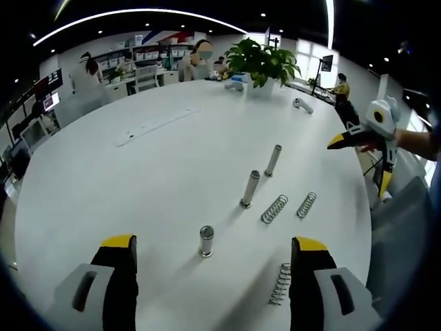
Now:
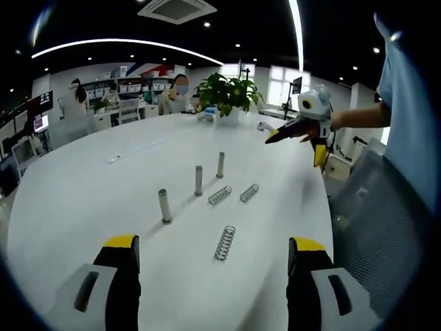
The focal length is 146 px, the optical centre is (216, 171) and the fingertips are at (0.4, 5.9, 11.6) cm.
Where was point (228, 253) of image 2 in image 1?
[284, 295]
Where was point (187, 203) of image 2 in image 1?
[230, 218]
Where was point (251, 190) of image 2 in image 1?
[309, 202]
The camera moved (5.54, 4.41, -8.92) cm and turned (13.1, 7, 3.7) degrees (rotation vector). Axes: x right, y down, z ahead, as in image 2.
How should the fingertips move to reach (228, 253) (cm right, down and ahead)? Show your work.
Same point in image 1: (284, 295)
Lens distortion: too large to triangulate
Depth ≈ 16.9 cm
Right of the camera ≈ 1.5 cm
Down from the camera ≈ 10.7 cm
From the fingertips = (right, down, depth) − fingertips = (1.5, 10.7, 16.9) − (0.4, 5.9, 11.6) = (1.1, 4.8, 5.3) cm
If I closed now, would that point be between the fingertips? no
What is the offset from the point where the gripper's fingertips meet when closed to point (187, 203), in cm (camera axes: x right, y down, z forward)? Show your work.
Same point in image 1: (230, 218)
Lens distortion: small
Corrected for the turn = (230, 218) rotated by (-13.1, -7, -3.7) degrees = (217, 258)
Parallax in y = 258 − 203 = 55 px
Pixels from centre = 258 − 171 = 87 px
Depth = (focal length × move down − pixels from centre × move ahead) ÷ parallax = (146 × 4.41 − 87 × (-8.92)) ÷ 55 = (643.86 − (-776.04)) ÷ 55 = 1419.9 ÷ 55 = 25.8 cm
Right of the camera ≈ -5.4 cm
Down from the camera ≈ 5.8 cm
From the fingertips = (right, down, depth) − fingertips = (-5.4, 5.8, 25.8) − (0.4, 5.9, 11.6) = (-5.8, -0.1, 14.2) cm
If I closed now, would that point be between the fingertips? no
